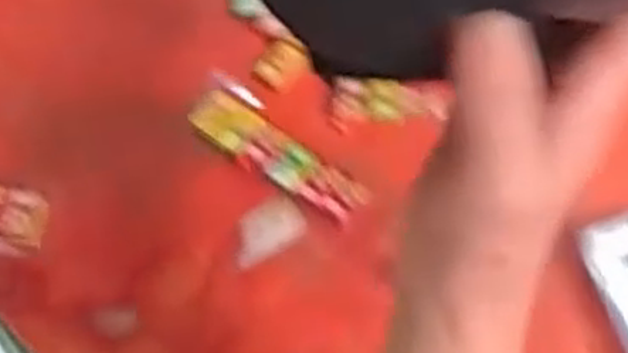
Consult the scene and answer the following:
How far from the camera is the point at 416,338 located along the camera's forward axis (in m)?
0.318

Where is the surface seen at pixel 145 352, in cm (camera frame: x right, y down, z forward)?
(-8.9, 9.2, 53.8)

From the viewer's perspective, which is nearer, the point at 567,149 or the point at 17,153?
the point at 567,149

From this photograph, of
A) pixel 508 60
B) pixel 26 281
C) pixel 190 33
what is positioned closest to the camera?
pixel 508 60

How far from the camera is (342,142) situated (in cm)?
57.0

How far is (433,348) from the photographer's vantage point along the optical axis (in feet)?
1.036

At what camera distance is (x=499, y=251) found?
296 mm

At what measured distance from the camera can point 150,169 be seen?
56.0cm

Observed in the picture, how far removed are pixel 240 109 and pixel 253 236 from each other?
0.071 meters

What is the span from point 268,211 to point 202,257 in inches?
1.71

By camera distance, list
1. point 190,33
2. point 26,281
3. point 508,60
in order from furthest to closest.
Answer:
1. point 190,33
2. point 26,281
3. point 508,60

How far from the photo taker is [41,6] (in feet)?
1.964

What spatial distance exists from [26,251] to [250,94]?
14.9cm

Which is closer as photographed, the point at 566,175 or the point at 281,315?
the point at 566,175

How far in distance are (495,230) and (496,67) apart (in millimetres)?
47

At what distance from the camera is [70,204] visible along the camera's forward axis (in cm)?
55.0

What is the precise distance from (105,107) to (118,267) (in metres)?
0.094

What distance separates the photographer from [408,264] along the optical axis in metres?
0.316

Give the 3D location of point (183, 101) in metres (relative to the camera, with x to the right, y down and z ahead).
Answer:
(-0.073, -0.042, 0.573)

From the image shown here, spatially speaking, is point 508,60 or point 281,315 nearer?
point 508,60

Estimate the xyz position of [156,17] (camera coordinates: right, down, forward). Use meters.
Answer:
(-0.092, -0.093, 0.593)

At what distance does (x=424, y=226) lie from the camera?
30.9 centimetres
